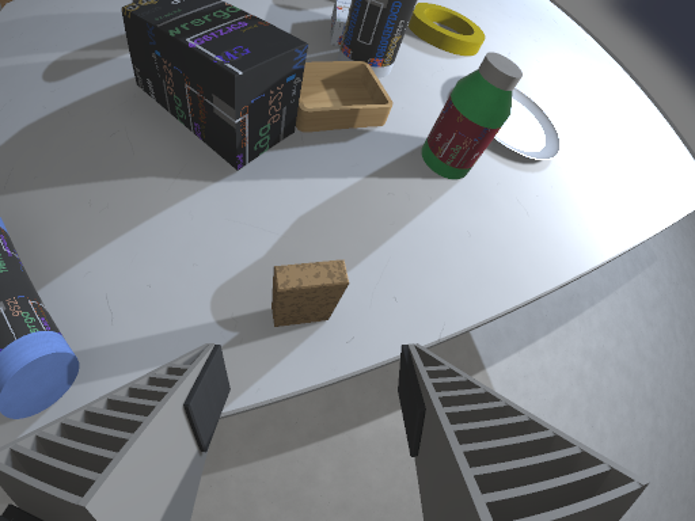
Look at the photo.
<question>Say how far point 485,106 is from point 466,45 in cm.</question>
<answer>Around 25.0 centimeters</answer>
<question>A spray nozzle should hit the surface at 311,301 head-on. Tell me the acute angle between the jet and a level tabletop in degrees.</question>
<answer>Around 0 degrees</answer>
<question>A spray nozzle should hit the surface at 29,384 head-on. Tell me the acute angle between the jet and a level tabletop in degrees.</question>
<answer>Around 0 degrees</answer>
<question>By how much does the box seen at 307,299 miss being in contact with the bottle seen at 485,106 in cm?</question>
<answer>Around 15.2 centimeters</answer>
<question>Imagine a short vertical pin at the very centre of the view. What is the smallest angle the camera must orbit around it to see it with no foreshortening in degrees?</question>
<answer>Around 61 degrees</answer>
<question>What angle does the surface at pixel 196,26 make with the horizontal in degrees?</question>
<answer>Around 0 degrees</answer>
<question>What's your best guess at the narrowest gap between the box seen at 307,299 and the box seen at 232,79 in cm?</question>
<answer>Around 10.9 centimeters</answer>
